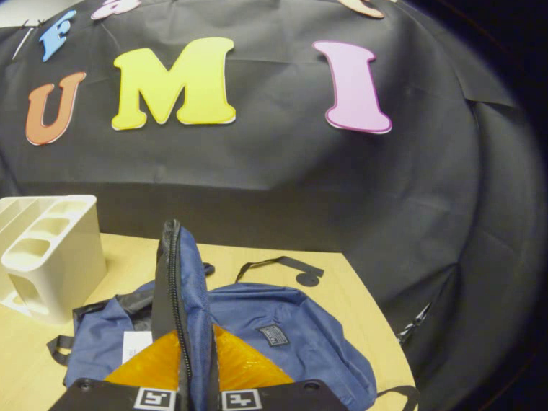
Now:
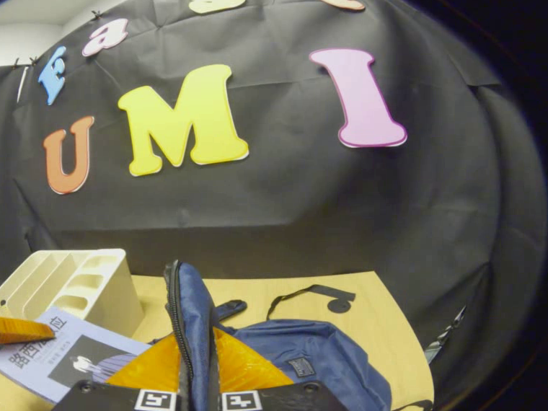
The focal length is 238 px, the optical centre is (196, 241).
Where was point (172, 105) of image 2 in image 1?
[168, 67]
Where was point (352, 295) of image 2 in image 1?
[321, 272]
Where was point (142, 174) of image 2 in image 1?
[124, 129]
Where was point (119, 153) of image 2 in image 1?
[104, 108]
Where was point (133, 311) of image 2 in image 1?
[95, 267]
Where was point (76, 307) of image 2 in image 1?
[36, 254]
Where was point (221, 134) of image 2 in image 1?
[211, 98]
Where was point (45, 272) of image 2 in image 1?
[8, 217]
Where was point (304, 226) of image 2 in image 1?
[279, 195]
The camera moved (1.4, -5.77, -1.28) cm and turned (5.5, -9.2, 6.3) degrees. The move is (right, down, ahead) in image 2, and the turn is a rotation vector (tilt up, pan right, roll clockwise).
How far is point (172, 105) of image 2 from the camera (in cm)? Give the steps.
Match in image 1: (168, 67)
Lens distortion: too large to triangulate
Estimated depth ≈ 53.8 cm
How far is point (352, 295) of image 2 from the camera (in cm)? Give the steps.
Match in image 1: (321, 272)
Lens distortion: too large to triangulate
Estimated depth ≈ 45.4 cm
